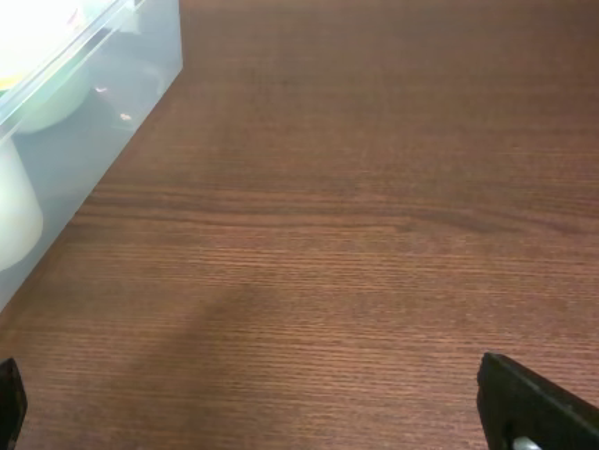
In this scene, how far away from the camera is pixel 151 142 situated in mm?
311

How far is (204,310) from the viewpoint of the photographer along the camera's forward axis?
0.765 ft

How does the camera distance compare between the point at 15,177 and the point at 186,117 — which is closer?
the point at 15,177

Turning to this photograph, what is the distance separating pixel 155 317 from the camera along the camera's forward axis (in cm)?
22.9

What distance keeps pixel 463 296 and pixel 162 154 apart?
207 mm

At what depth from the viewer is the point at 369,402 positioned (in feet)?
0.694

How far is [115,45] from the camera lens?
0.830 feet

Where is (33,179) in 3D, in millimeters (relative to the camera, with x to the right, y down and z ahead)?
(-137, -23, 215)

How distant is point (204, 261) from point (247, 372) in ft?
0.224

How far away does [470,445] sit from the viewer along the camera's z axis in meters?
0.204

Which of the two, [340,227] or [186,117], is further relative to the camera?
[186,117]

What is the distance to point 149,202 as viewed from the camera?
0.907 feet

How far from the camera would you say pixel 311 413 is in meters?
0.206

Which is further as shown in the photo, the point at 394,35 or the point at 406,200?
the point at 394,35

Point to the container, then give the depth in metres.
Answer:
[85,135], 0.252 metres

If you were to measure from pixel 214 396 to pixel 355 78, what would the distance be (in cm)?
26.9

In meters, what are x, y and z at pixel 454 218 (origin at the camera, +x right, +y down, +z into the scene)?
(0.091, -0.004, 0.283)

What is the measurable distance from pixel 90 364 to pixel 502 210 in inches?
9.82
